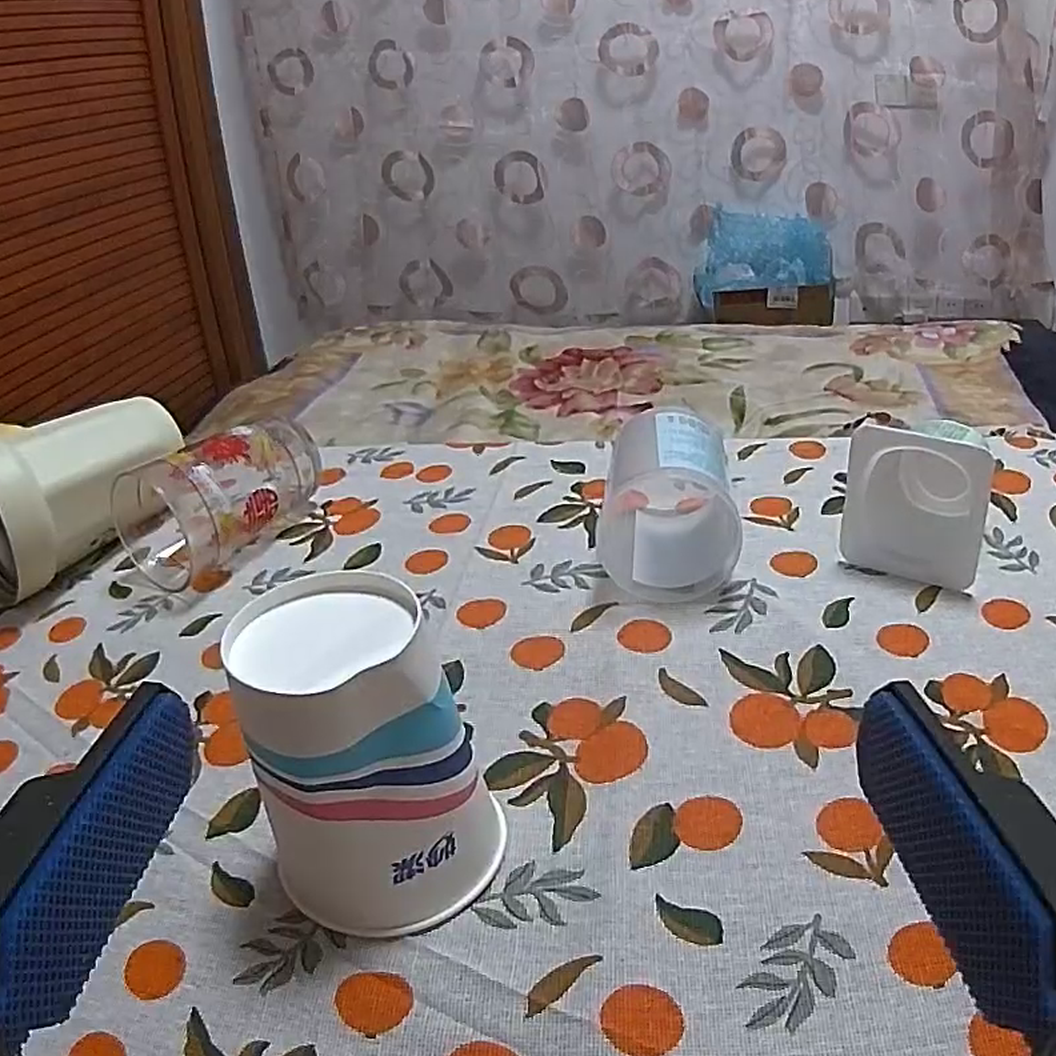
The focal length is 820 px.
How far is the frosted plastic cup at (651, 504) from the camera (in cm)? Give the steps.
True span ≈ 5.4 cm
Endpoints: (602, 504), (736, 504)
Span in pixels = 736 - 602 = 134 px
Depth = focal length · true span / span in pixels = 820 · 5.4 / 134 = 33.0 cm
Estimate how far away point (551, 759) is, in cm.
26.1
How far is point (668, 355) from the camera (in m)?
1.403
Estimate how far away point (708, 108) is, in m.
1.982
